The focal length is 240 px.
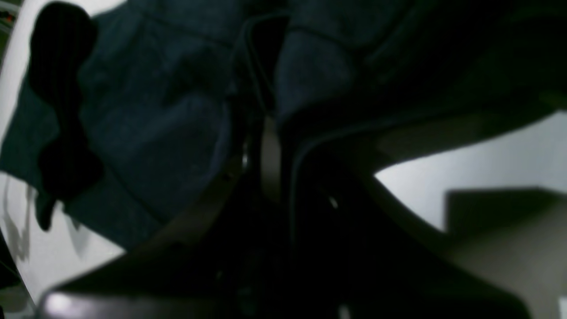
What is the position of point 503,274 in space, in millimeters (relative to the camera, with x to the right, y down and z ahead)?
(64, 33, 70)

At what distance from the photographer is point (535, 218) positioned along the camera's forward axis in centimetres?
6.7

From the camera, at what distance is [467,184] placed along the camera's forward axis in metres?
0.075

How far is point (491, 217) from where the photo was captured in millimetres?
72

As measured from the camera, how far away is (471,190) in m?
0.074

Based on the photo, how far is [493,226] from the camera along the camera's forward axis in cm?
7.2

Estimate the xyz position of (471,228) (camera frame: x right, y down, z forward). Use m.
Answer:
(0.058, 0.021, 0.074)

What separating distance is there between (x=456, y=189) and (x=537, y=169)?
0.020 meters

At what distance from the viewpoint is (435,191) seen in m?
0.079

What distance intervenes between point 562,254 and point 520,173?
0.023 metres

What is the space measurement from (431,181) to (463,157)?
0.012m

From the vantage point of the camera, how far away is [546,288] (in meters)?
0.065

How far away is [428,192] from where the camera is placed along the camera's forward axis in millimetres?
79

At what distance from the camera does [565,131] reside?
65 millimetres

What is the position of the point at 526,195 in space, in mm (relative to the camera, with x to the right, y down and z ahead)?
(69, 10, 68)

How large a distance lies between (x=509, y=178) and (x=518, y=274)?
0.028 m
